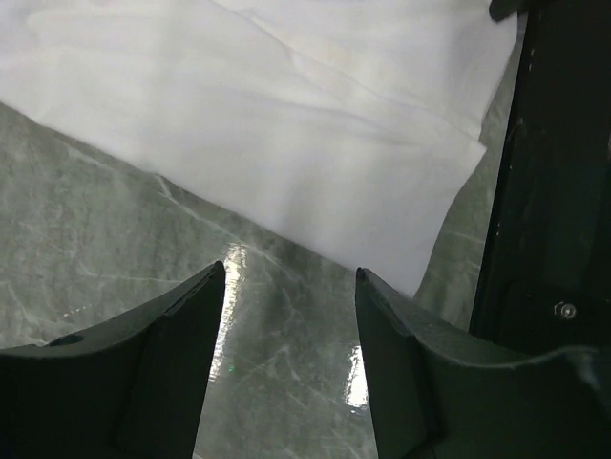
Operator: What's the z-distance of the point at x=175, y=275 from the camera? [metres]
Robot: 0.250
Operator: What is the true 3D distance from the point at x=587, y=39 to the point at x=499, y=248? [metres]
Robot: 0.161
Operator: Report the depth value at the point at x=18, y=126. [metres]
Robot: 0.256
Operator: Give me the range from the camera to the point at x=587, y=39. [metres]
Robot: 0.261
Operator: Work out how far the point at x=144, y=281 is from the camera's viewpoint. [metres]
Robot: 0.250
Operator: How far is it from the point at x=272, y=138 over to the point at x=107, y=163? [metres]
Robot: 0.115
